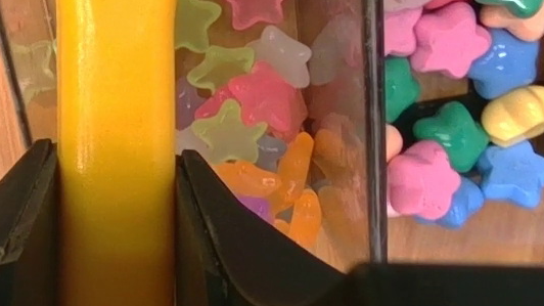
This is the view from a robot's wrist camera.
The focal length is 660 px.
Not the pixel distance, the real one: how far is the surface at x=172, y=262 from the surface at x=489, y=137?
~5.7 inches.
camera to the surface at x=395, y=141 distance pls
~8.7 inches.
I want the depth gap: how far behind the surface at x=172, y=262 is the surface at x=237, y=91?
~2.0 inches.
